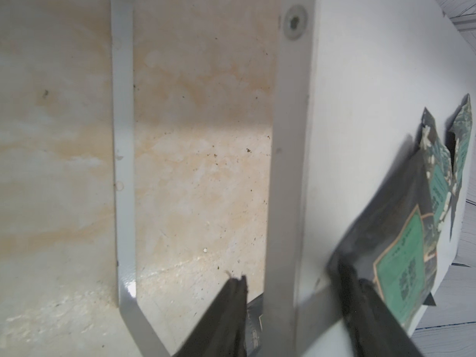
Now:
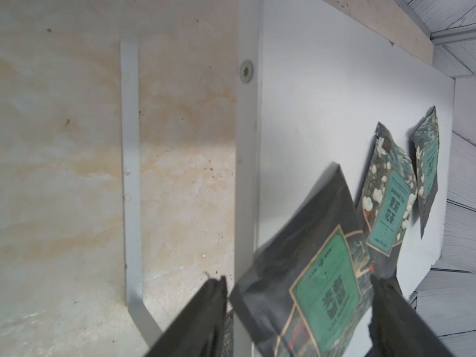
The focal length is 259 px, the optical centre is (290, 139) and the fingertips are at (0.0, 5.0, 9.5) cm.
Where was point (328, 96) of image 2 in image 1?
[383, 71]
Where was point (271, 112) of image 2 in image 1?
[326, 83]
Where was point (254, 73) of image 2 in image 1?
[308, 25]
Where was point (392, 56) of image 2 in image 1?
[441, 31]
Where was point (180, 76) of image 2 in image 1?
[182, 47]
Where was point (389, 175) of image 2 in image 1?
[432, 171]
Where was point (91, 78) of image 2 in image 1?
[75, 42]
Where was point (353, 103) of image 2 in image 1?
[403, 83]
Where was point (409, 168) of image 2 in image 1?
[448, 163]
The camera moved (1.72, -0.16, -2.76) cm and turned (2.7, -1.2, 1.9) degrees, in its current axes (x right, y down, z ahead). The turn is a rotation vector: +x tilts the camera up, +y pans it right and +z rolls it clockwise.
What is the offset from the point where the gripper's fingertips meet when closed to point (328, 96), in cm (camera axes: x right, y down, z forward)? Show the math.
Same point in image 1: (383, 71)
Lens distortion: small
With the camera's turn undone = (383, 71) rotated by (-2.7, 1.2, -1.9) degrees = (386, 80)
Shift in x = 386 - 328 = 58 px
Pixels from centre = 386 - 290 = 96 px
Depth = (focal length · move right - pixels from centre · move ahead) / shift = (259 · 1.72 - 96 · (-2.76)) / 58 = (445.48 - (-264.96)) / 58 = 710.44 / 58 = 12.2 cm
Right of the camera = (x - centre x) · depth / focal length = (328 - 290) · 12.2 / 259 = 1.8 cm
Down from the camera = (y - centre y) · depth / focal length = (96 - 139) · 12.2 / 259 = -2.0 cm
Offset = (right, down, depth) - fingertips = (1.8, -2.0, 12.2) - (0.0, 5.0, 9.5) = (1.8, -7.0, 2.7) cm
Would the fingertips close on that exact spot? no
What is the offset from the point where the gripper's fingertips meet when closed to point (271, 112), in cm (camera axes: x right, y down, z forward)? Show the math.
Same point in image 1: (326, 83)
Lens distortion: small
With the camera's turn undone = (326, 83) rotated by (-2.7, 1.2, -1.9) degrees = (330, 94)
Shift in x = 330 - 271 = 59 px
Pixels from centre = 330 - 290 = 40 px
Depth = (focal length · move right - pixels from centre · move ahead) / shift = (259 · 1.72 - 40 · (-2.76)) / 59 = (445.48 - (-110.4)) / 59 = 555.88 / 59 = 9.4 cm
Right of the camera = (x - centre x) · depth / focal length = (271 - 290) · 9.4 / 259 = -0.7 cm
Down from the camera = (y - centre y) · depth / focal length = (112 - 139) · 9.4 / 259 = -1.0 cm
Offset = (right, down, depth) - fingertips = (-0.7, -1.0, 9.4) - (0.0, 5.0, 9.5) = (-0.7, -6.0, -0.1) cm
Would the fingertips close on that exact spot? no
